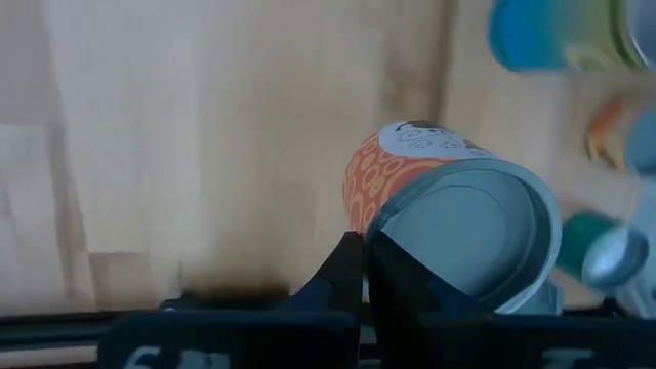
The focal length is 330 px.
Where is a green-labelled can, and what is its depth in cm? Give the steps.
Pixel: (605, 247)
Edge pixels: (585, 283), (616, 220)
Span in the image = √((616 − 585)² + (283 − 220)²) = 70 px
Physical span ≈ 5.9 cm
Depth = focal length × physical span ÷ span in the image = 330 × 5.9 ÷ 70 = 27.8 cm
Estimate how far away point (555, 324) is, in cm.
3.5
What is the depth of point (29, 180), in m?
0.251
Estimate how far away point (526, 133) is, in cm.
26.2
